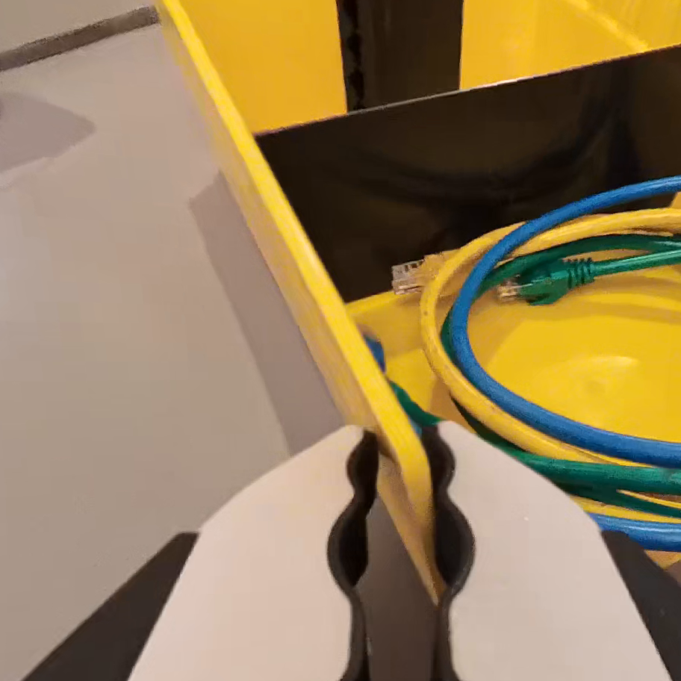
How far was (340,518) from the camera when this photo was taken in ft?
0.31

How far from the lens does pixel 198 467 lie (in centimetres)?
22.0

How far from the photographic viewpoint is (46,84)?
1.379ft

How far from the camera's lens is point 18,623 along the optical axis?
7.24 inches

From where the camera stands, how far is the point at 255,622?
0.242 feet

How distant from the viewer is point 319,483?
0.10m

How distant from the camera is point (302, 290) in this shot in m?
0.15
